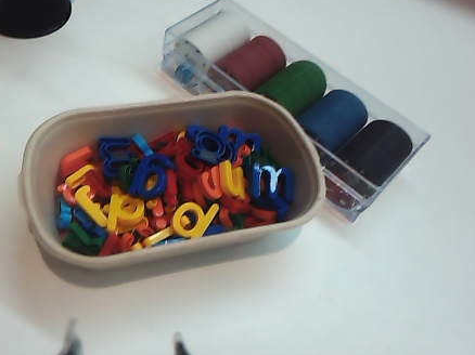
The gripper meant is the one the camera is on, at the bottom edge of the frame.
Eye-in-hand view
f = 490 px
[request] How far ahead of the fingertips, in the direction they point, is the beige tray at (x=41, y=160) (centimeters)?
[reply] 20.5
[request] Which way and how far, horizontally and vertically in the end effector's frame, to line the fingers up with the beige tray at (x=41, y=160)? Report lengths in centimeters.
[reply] left 7.9, then down 8.6
